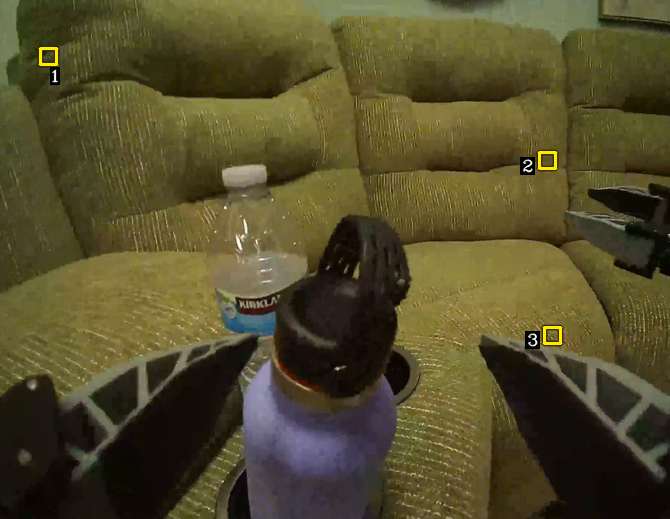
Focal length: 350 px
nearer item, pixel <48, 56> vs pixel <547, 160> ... pixel <48, 56>
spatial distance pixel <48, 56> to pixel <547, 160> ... 1189 millimetres
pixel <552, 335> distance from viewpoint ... 487 millimetres
